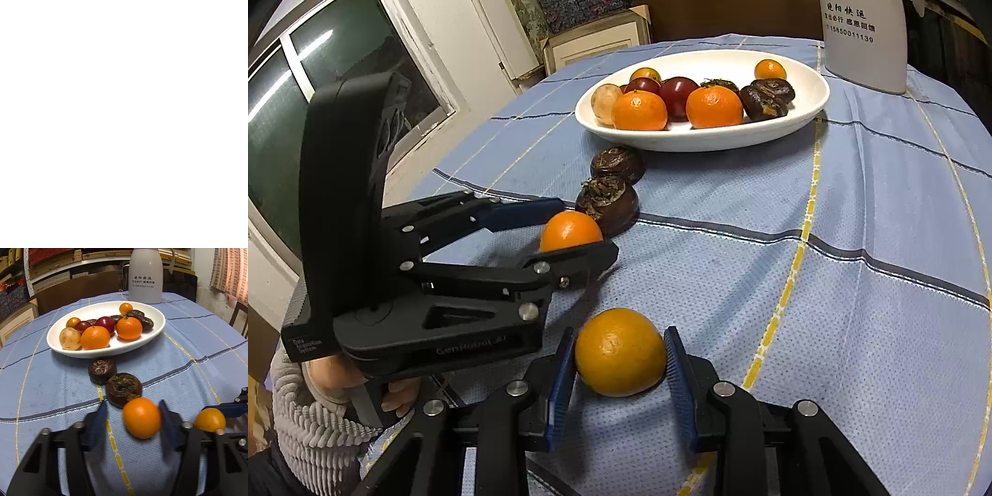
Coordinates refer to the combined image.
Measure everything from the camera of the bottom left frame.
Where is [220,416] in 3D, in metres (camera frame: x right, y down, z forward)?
(0.094, 0.044, 0.080)

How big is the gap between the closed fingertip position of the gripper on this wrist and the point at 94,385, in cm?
6.1

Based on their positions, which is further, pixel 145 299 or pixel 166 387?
pixel 145 299

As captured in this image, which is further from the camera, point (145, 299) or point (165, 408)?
point (145, 299)

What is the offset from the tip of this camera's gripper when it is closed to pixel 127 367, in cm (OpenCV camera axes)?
(-0.3, -4.3, 4.6)

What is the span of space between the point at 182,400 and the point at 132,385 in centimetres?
6.9

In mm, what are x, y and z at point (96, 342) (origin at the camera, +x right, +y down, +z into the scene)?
(-40, -43, 163)

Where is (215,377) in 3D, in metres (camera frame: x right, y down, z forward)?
(0.149, 0.009, 0.149)

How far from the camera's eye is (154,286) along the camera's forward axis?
33.7cm

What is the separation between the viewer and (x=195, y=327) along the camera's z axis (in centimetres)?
25.9

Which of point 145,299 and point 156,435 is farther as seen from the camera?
point 145,299

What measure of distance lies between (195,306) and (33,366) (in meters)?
0.579

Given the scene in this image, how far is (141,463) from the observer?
9.0 centimetres

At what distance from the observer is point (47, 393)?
152mm

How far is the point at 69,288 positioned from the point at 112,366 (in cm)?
113.0

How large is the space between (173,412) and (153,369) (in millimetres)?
90

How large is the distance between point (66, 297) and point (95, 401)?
45.04 inches

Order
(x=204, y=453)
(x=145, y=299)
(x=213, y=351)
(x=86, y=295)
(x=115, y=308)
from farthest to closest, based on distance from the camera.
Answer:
(x=86, y=295), (x=145, y=299), (x=115, y=308), (x=213, y=351), (x=204, y=453)

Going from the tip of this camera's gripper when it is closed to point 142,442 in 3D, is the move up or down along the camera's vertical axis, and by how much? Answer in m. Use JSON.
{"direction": "down", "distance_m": 0.036}

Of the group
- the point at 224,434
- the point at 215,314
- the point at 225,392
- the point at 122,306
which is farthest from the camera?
the point at 215,314

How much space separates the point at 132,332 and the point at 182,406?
136 mm

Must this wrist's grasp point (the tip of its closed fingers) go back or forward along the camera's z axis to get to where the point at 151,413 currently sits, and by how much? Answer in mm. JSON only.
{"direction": "back", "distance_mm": 34}

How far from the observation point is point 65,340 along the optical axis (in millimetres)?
167

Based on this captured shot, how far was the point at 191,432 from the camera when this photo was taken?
0.205ft

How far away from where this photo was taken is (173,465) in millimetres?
83

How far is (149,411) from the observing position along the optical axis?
97mm

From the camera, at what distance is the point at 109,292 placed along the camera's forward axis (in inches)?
38.02
